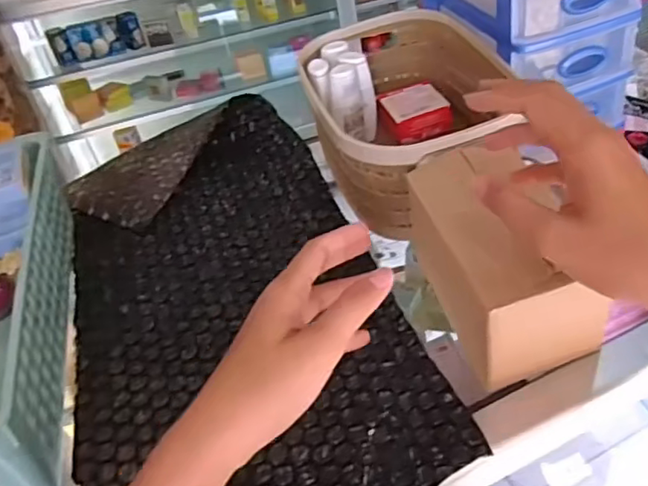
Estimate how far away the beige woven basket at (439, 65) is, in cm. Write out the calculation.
Edges: (485, 42), (339, 190)
Physical size ~ 18.5 cm
Size in pixels = sqrt((485 - 339)**2 + (190 - 42)**2) = 208 px
Focal length ~ 590 px
Distance = focal length * physical size / size in pixels = 590 * 18.5 / 208 = 52.5 cm
